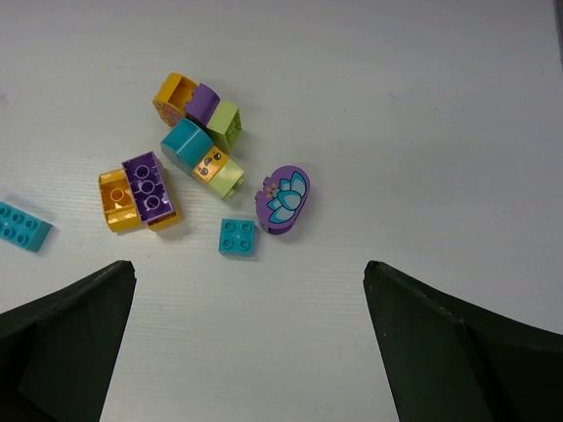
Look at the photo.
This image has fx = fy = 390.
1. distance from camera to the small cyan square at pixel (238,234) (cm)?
36.2 cm
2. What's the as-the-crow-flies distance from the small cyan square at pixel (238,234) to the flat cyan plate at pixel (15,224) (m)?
0.220 m
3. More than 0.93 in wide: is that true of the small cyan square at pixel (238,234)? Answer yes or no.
yes
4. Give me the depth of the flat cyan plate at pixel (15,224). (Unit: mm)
375 mm
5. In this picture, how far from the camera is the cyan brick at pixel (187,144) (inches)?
13.5 in
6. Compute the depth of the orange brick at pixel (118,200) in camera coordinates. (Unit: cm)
37.2 cm
